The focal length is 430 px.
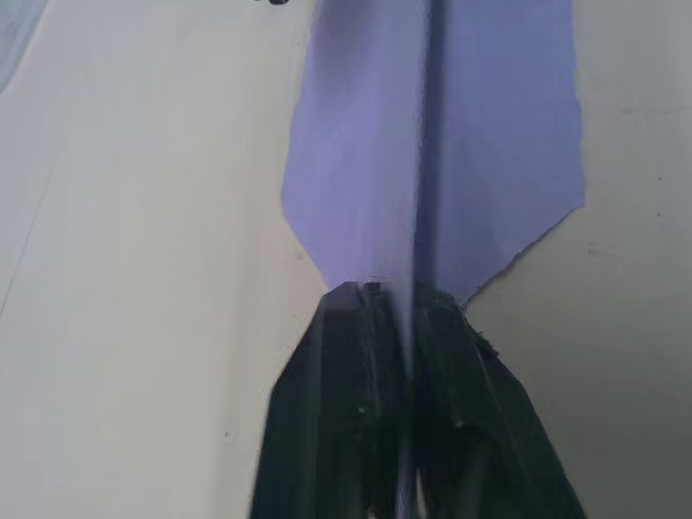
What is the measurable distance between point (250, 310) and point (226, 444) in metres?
0.041

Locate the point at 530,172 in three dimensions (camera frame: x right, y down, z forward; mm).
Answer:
(45, -21, 104)

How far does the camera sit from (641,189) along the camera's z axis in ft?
0.312

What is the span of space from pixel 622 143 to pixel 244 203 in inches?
4.60

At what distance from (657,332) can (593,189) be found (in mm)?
34

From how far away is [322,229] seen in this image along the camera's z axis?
4.84 inches

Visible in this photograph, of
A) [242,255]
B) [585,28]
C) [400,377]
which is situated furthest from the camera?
[242,255]

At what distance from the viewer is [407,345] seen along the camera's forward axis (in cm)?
6.9

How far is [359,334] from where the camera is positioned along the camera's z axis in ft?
0.222

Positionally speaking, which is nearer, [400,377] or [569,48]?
[400,377]

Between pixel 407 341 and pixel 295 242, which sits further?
pixel 295 242

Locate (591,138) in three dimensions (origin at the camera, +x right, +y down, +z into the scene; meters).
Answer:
(0.059, -0.029, 0.102)

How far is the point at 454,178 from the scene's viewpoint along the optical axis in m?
0.108

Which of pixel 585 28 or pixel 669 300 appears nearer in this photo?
pixel 669 300

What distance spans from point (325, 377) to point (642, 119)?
3.79 inches

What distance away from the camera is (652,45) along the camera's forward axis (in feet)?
0.338

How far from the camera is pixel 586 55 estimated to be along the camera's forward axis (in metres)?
0.109

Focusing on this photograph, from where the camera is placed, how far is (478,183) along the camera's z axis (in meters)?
0.106

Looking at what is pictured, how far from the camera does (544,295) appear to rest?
9.6 centimetres

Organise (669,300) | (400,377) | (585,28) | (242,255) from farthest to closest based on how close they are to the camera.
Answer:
(242,255)
(585,28)
(669,300)
(400,377)

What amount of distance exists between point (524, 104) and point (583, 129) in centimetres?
1.6

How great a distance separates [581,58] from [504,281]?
0.207 feet

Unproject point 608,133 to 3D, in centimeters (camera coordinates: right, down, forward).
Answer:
(6.3, -3.0, 10.1)
